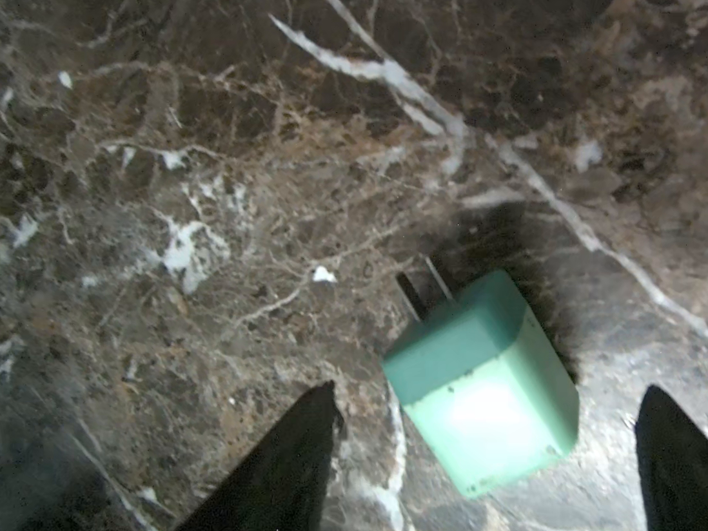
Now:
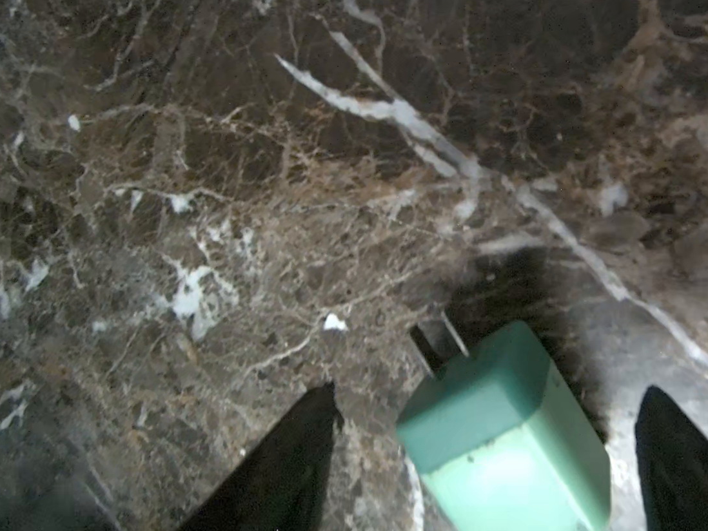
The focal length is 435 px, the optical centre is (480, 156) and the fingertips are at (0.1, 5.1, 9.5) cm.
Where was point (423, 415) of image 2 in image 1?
[407, 350]
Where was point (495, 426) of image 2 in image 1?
[474, 358]
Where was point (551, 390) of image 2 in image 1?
[527, 327]
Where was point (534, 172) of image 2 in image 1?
[516, 130]
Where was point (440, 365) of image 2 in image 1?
[425, 310]
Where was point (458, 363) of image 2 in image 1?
[442, 305]
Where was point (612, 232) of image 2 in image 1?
[587, 187]
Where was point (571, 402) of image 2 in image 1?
[545, 342]
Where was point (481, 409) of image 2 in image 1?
[461, 343]
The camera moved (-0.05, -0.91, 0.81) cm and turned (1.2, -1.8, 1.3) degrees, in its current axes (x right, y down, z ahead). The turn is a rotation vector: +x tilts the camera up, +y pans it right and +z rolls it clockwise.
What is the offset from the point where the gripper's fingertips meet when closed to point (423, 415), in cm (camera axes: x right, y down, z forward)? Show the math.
In image 1: (407, 350)
Lens distortion: small
Without the rotation = (407, 350) rotated by (-1.2, 1.8, -1.3) degrees = (425, 362)
Shift in y = 362 − 415 = -53 px
Pixels from centre = 362 − 156 = 206 px
Depth = (focal length × move down − pixels from centre × move ahead) / shift = (435 × (-0.91) − 206 × 0.81) / (-53) = (-395.85 − 166.86) / (-53) = -562.71 / (-53) = 10.6 cm
Right of the camera ≈ -1.4 cm
Down from the camera ≈ 5.9 cm
Offset = (right, down, depth) − fingertips = (-1.4, 5.9, 10.6) − (0.1, 5.1, 9.5) = (-1.5, 0.8, 1.1) cm
Is that point where the fingertips would close? maybe
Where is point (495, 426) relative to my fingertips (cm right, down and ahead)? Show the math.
In image 1: (474, 358)
Lens distortion: small
Without the rotation = (474, 358) rotated by (-1.2, 1.8, -1.3) degrees = (492, 369)
Shift in y = 369 − 426 = -57 px
Pixels from centre = 369 − 156 = 213 px
Depth = (focal length × move down − pixels from centre × move ahead) / shift = (435 × (-0.91) − 213 × 0.81) / (-57) = (-395.85 − 172.53) / (-57) = -568.38 / (-57) = 10.0 cm
Right of the camera ≈ 0.3 cm
Down from the camera ≈ 5.8 cm
Offset = (right, down, depth) − fingertips = (0.3, 5.8, 10.0) − (0.1, 5.1, 9.5) = (0.2, 0.7, 0.5) cm
Is that point where the fingertips would close? yes
